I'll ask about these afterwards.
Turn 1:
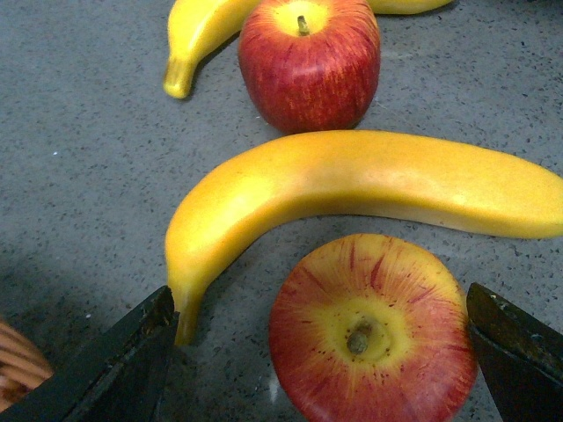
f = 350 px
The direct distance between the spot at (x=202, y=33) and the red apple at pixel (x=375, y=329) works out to eight inches.
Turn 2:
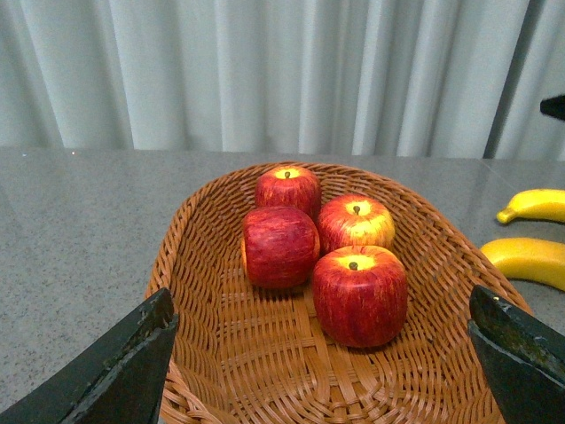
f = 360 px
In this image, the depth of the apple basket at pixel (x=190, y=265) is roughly eleven inches.
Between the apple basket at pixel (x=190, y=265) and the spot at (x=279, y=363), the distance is four inches.
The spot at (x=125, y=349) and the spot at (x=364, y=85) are twenty-four inches apart.
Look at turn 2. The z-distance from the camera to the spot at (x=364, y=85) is twenty-four inches.
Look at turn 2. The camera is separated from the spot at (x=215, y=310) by eleven inches.
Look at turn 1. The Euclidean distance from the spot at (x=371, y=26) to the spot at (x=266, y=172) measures three inches.
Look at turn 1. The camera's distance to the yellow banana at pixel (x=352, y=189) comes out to six inches.
